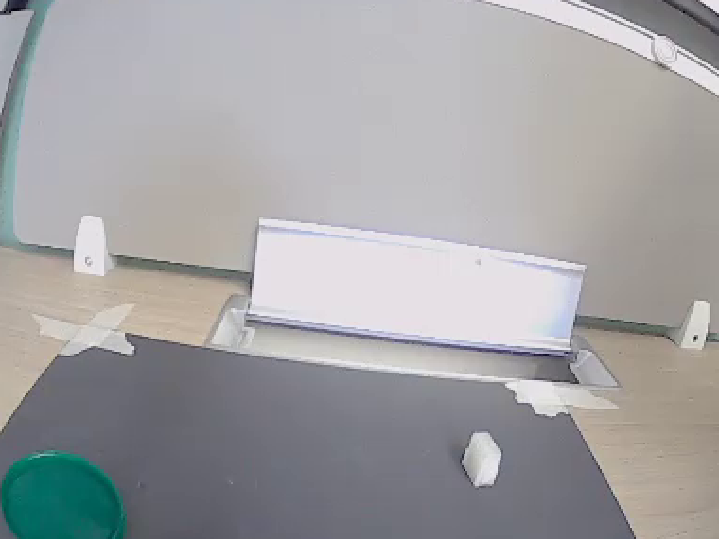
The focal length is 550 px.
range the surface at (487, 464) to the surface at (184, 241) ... 13.7 in
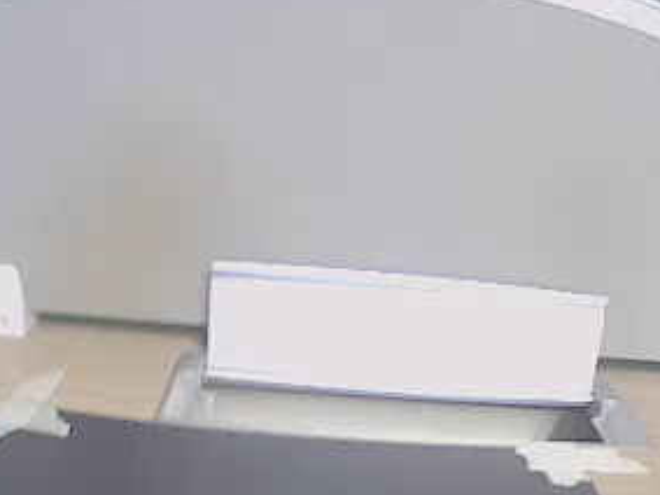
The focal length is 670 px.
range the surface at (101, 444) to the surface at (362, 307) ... 8.6 in
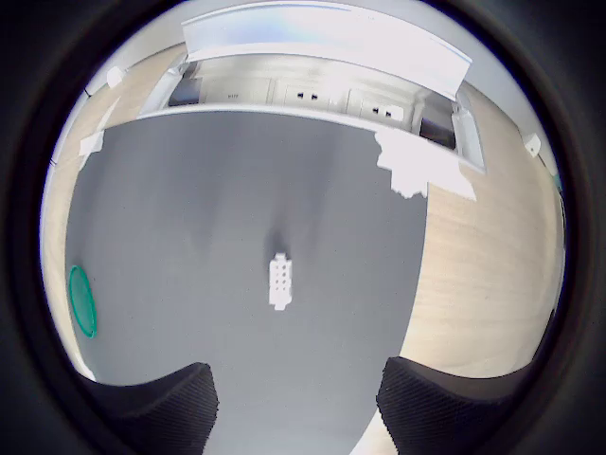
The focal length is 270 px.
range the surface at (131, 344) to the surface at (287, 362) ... 5.6 in
